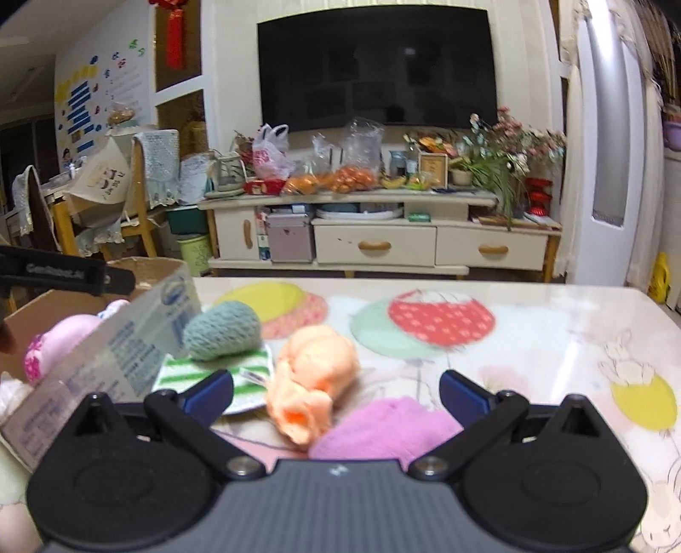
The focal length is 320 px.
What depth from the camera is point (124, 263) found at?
359 mm

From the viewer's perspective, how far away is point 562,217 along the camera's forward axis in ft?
3.58

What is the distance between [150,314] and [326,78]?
139.4cm

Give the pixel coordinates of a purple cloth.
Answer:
[387, 430]

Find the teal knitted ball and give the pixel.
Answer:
(224, 326)

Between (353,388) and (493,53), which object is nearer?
(353,388)

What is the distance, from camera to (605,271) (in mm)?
986

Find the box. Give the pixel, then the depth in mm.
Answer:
(124, 340), 235 mm

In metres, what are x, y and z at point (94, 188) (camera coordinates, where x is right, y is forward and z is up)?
(-1.168, 1.092, 0.521)

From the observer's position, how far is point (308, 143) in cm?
137.9

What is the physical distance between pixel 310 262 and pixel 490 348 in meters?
1.12

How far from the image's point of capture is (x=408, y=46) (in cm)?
106.6

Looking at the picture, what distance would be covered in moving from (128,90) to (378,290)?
7.161 ft

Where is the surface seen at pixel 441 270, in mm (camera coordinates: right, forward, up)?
(416, 1273, 116)

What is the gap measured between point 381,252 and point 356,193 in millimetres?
264

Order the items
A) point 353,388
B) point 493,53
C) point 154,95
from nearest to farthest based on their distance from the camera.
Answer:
point 353,388, point 493,53, point 154,95

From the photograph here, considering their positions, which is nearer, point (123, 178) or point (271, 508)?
point (271, 508)

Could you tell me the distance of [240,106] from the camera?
1359 millimetres

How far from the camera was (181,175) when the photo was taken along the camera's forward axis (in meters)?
1.52

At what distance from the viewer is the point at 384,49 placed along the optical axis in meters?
1.10

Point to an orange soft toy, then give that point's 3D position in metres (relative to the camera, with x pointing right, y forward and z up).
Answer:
[313,379], at (-0.021, 0.227, -0.059)
